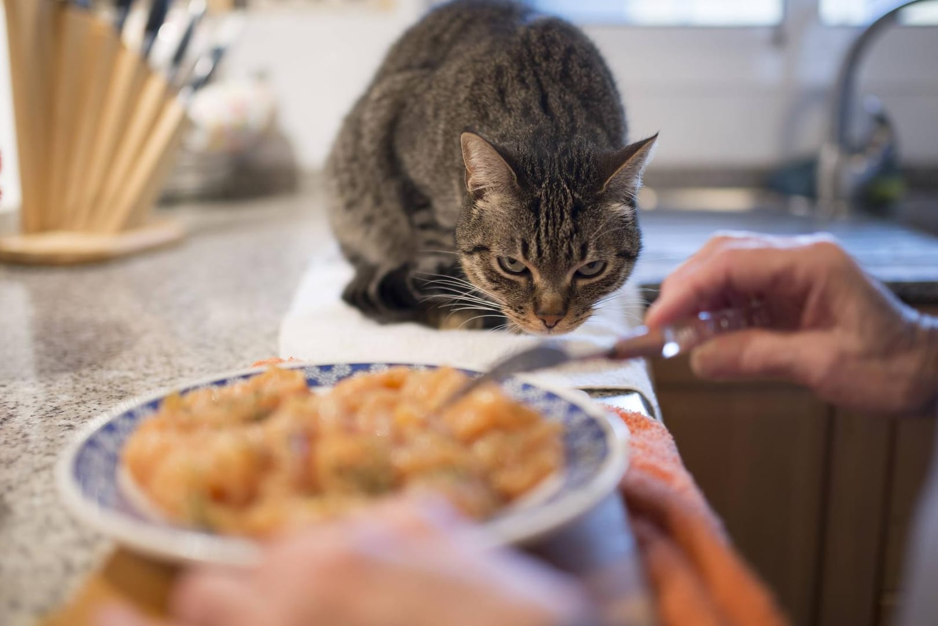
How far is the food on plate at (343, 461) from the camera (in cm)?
30.6
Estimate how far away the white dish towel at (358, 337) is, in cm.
50.7
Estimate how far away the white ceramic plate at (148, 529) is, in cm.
30.1
